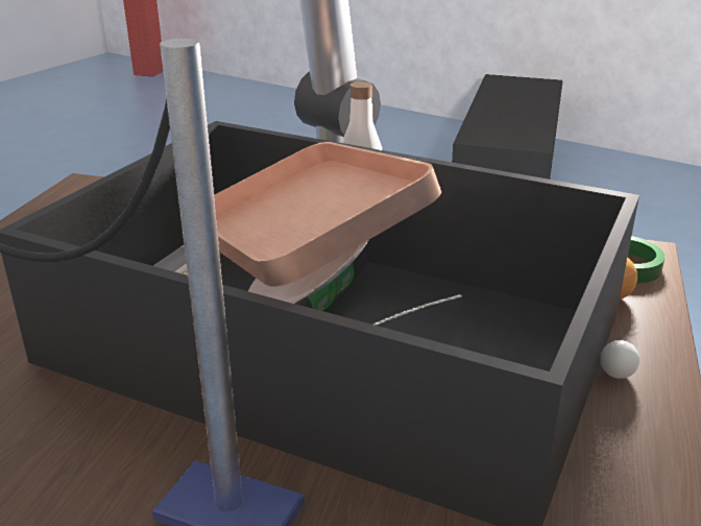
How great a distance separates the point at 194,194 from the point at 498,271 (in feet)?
1.885

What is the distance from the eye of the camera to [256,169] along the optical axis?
3.727 feet

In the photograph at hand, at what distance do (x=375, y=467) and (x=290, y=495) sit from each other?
83 mm

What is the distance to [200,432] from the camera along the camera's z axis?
2.652 ft

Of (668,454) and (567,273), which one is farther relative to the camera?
(567,273)

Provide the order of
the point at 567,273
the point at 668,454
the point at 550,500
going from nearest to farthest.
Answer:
the point at 550,500 < the point at 668,454 < the point at 567,273

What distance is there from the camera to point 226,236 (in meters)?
0.904

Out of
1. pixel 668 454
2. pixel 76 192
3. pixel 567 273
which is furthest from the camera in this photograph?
pixel 567 273

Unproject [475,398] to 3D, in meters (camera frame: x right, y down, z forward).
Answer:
(0.103, 0.112, 0.644)

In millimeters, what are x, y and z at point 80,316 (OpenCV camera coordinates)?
(-285, 57, 833)

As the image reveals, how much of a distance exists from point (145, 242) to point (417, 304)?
0.369m

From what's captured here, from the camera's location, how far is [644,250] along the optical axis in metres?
1.124

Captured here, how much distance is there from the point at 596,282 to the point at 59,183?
0.990 m

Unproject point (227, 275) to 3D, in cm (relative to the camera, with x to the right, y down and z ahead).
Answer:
(-17.0, 1.7, 108.7)

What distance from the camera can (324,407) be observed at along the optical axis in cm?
72.9

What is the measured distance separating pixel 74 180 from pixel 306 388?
2.746 ft

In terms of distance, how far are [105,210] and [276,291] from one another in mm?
249

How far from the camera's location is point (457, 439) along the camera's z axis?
673 mm

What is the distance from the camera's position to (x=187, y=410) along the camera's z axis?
0.823 meters

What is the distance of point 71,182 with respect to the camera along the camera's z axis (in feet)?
4.525

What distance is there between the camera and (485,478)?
678 millimetres
